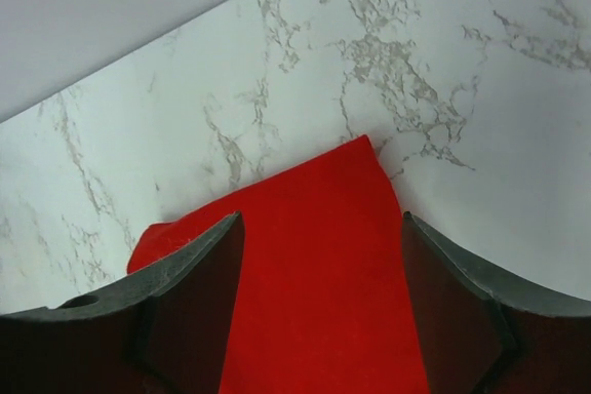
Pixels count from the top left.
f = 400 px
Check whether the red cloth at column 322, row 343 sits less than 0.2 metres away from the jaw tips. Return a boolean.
True
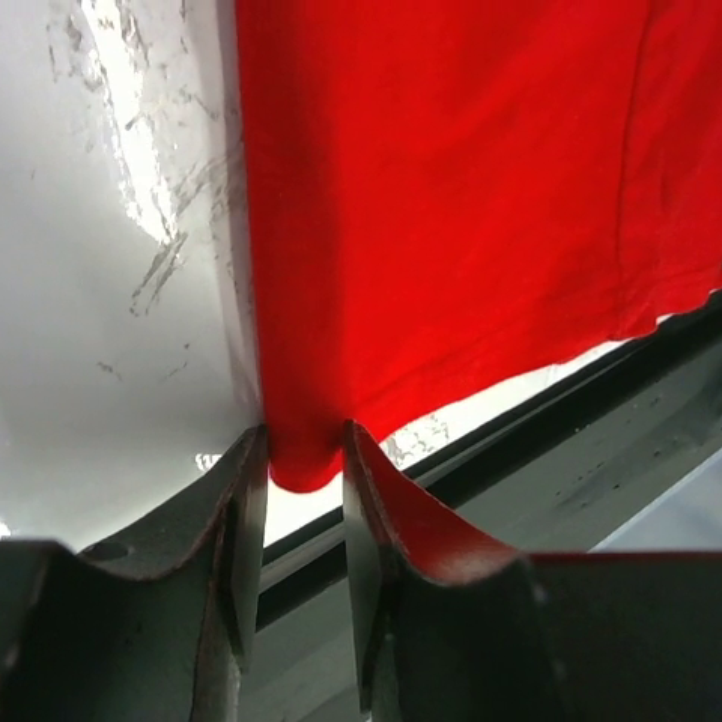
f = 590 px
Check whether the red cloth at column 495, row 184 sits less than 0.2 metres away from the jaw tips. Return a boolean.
True
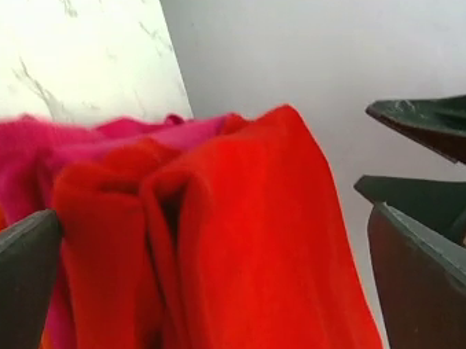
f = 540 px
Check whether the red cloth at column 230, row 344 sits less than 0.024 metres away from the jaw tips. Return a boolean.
False
